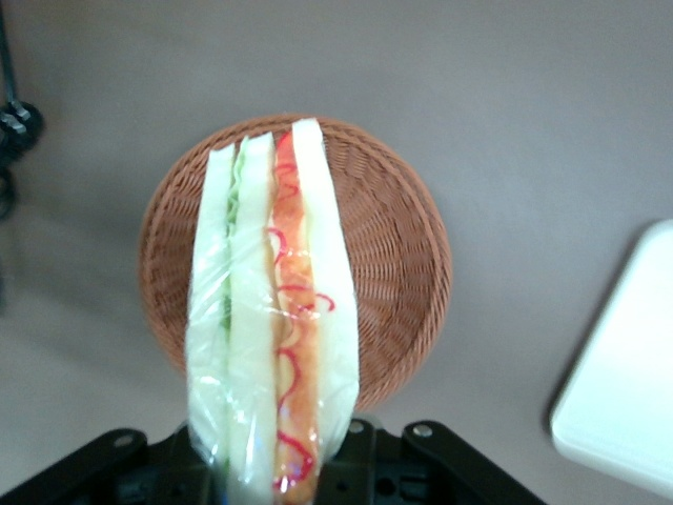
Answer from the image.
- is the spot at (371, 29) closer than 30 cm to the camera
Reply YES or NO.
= NO
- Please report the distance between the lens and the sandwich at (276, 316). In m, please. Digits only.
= 0.111
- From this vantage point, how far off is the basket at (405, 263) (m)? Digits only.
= 0.416
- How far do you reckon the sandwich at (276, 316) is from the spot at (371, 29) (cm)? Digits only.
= 37.4
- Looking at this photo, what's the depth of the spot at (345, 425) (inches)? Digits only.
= 4.1
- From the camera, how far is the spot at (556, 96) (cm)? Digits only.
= 39.8
